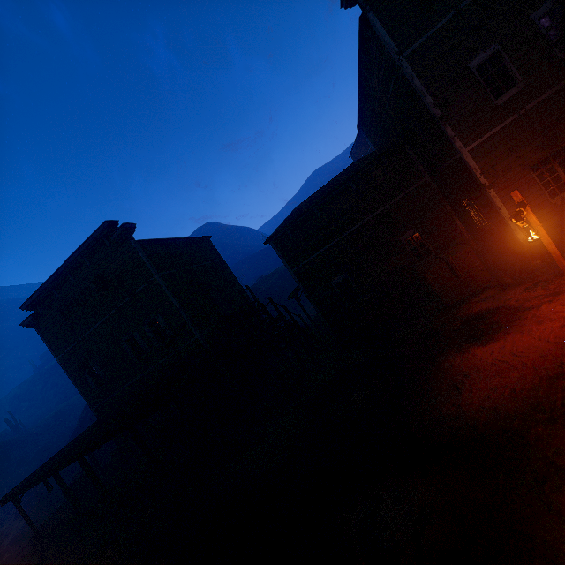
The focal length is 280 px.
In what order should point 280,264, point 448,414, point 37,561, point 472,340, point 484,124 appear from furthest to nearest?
1. point 280,264
2. point 37,561
3. point 484,124
4. point 472,340
5. point 448,414

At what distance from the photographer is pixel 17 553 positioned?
18.4m

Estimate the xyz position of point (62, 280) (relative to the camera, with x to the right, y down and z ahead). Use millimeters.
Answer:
(-13218, -132, 16953)

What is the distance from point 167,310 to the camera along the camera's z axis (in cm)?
1553

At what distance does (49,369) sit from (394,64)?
87.7 metres

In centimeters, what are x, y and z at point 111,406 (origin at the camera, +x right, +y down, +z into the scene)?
(-1083, 786, 1791)

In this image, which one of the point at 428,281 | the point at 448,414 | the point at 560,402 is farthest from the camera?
the point at 428,281

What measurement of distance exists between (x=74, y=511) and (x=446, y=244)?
23.8 meters

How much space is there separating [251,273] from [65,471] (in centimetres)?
5084

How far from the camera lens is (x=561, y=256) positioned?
7.46 m

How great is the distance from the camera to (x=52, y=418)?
51250mm

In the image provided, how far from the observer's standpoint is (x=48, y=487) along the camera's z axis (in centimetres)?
1466

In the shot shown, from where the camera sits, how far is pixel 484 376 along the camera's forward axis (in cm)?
720

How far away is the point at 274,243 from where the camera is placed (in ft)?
50.5

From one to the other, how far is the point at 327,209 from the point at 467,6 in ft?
27.3

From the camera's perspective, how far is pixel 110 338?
1689cm

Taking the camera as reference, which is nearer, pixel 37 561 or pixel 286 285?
pixel 37 561

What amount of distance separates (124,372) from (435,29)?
21.8 m

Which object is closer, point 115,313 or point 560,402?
point 560,402

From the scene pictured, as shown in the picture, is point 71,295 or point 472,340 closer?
point 472,340

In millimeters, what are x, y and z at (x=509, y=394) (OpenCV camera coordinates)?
(5048, 2480, 6273)

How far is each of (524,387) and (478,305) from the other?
4.95 meters

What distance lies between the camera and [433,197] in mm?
13133
